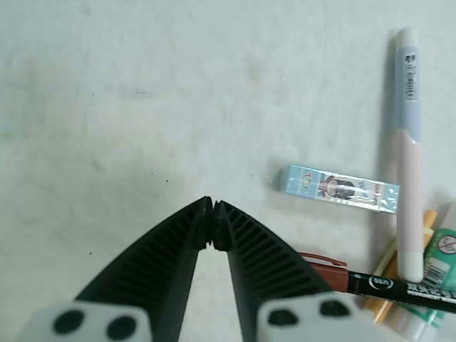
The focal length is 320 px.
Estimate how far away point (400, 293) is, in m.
0.156
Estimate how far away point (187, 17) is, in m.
0.191
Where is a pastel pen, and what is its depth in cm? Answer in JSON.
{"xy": [407, 94], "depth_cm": 18.3}
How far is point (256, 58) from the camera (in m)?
0.191
